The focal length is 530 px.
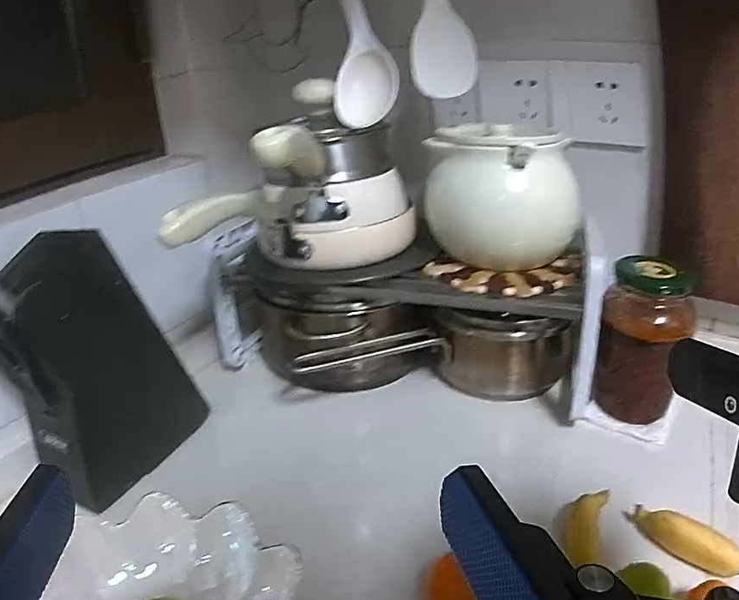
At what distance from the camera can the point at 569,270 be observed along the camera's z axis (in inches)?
19.58

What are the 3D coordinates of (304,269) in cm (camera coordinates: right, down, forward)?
(-6.5, -3.1, 53.2)

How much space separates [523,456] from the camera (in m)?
0.453

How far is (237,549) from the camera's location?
309 mm

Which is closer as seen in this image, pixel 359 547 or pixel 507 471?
pixel 359 547

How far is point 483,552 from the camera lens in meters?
0.092

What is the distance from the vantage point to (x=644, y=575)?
0.264m

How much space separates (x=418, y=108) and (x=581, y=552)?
512mm

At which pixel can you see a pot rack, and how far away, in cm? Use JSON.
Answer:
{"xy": [401, 297], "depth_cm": 49.7}

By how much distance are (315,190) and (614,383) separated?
348 mm

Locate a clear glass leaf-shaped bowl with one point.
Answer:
[238, 571]

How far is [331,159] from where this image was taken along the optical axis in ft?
1.637

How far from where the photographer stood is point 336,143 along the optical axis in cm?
49.7

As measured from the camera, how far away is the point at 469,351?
525mm

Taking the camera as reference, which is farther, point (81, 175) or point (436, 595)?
point (81, 175)

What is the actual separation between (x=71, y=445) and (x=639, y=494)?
483 millimetres

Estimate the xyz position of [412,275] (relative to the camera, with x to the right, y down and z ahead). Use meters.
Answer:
(0.043, -0.024, 0.518)

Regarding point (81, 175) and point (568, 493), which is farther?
point (81, 175)

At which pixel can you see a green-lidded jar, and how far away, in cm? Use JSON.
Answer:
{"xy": [645, 339], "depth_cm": 43.3}

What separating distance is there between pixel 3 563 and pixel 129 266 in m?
0.511

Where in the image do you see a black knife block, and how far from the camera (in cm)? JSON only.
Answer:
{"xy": [101, 365], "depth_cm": 38.0}
